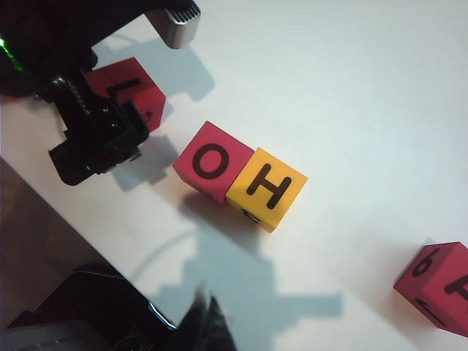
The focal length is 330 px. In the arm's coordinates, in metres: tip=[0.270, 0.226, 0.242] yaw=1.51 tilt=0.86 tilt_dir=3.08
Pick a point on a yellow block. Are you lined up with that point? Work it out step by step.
Yellow block: pixel (265, 188)
Going straight down, the gripper lands at: (229, 288)
Gap right in the image ≈ 0.028 m
Gap up in the image ≈ 0.079 m
Image right, in the arm's axes = (cos(yaw), sin(yaw)) = (cos(1.51), sin(1.51)) = (0.061, 0.998)
Image up, in the arm's axes = (-sin(yaw), cos(yaw)) = (-0.998, 0.061)
Move = gap right × image right + gap up × image up = 0.028 × (0.061, 0.998) + 0.079 × (-0.998, 0.061) = (-0.077, 0.033) m
Target = tip + move = (0.270, 0.226) + (-0.077, 0.033) = (0.193, 0.259) m
Length of the move = √((-0.077)² + 0.033²) = 0.084 m
Lined up (within 0.02 m)? 0.084 ≥ 0.02, so no
